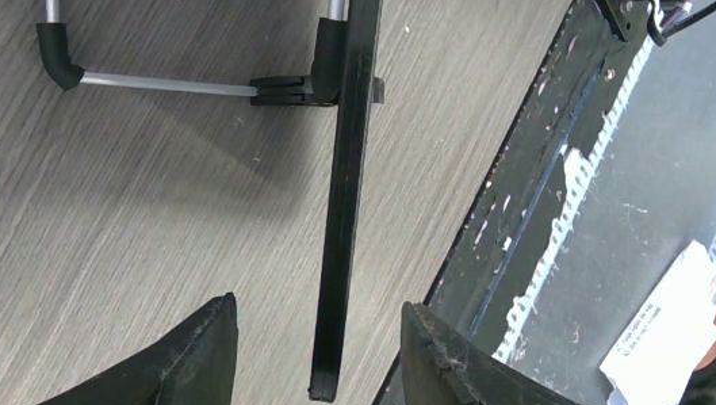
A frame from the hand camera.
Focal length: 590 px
(1) checking depth order, the spot at [11, 263] or the spot at [686, 359] nearer the camera?
Solution: The spot at [11, 263].
(2) Seen from the camera, which is farther off, the spot at [533, 245] or the spot at [422, 258]?
Solution: The spot at [533, 245].
(3) depth from camera for the spot at [659, 138]
Solution: About 614 millimeters.
(4) So how far away from us is the spot at [573, 49] in this picture?
Solution: About 483 millimeters.
(5) For this image, determine the depth of the spot at [117, 214].
Solution: About 262 millimeters.
(6) Taking depth into account, what's the distance between the spot at [533, 245] and the spot at [573, 49]?
Solution: About 160 millimeters.
